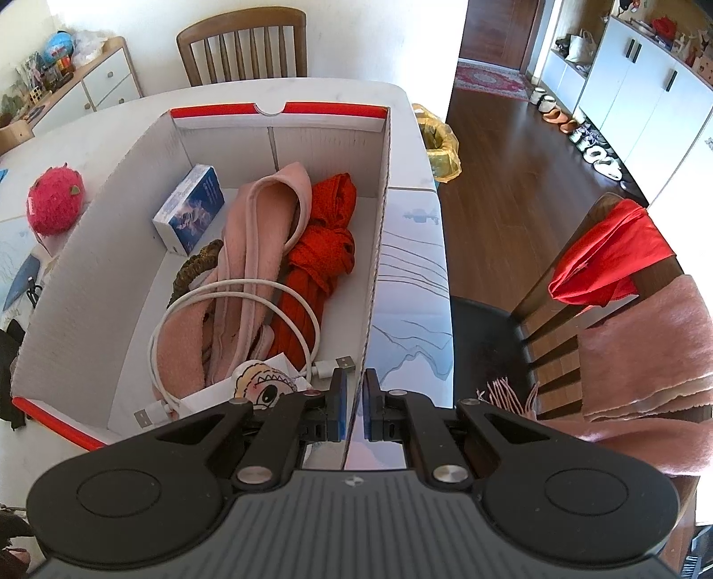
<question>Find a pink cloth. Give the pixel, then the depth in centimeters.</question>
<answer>[263, 214], 24.0 cm</answer>
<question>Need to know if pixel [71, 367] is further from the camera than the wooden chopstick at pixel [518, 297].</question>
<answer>not in this picture</answer>
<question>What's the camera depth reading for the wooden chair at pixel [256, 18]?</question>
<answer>73.7 cm</answer>
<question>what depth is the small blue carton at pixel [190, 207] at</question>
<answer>25.6 cm</answer>
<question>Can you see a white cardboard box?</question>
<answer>yes</answer>
